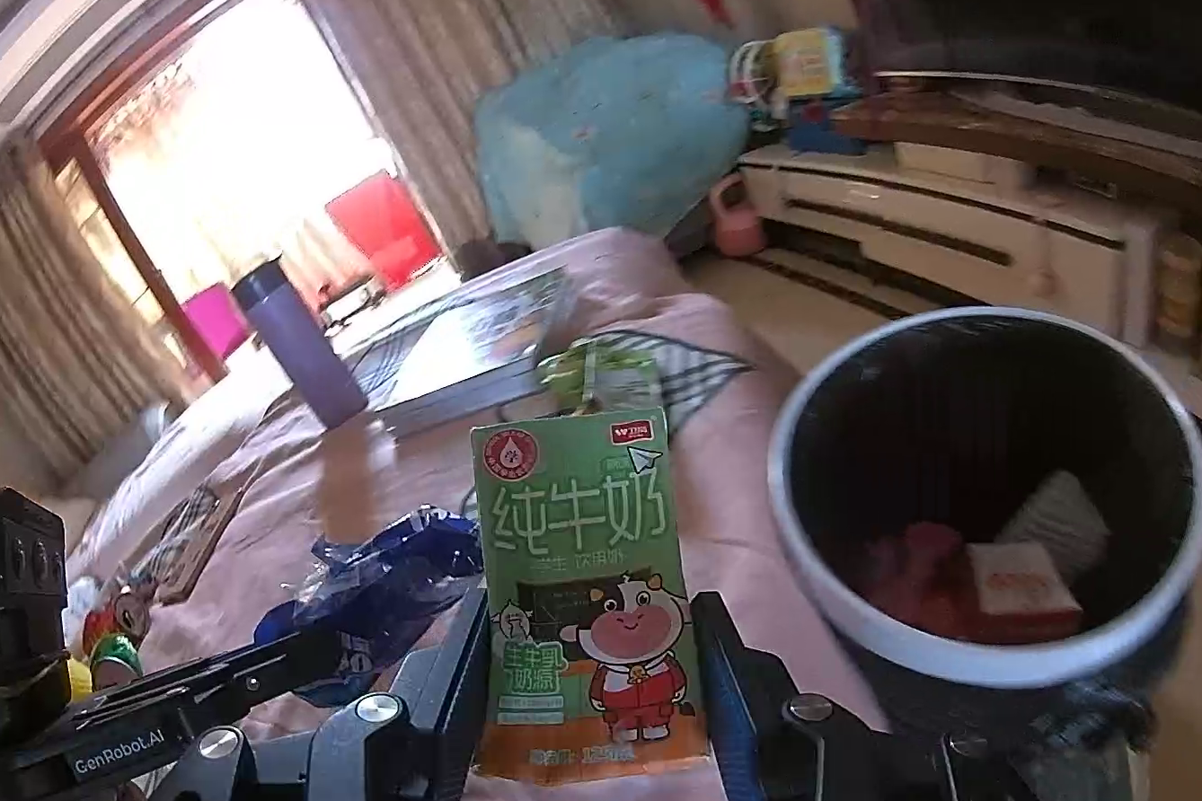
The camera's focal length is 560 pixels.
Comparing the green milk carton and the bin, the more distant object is the bin.
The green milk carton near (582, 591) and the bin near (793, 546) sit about 10.5 cm from each other.
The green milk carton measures 4.0 cm across.
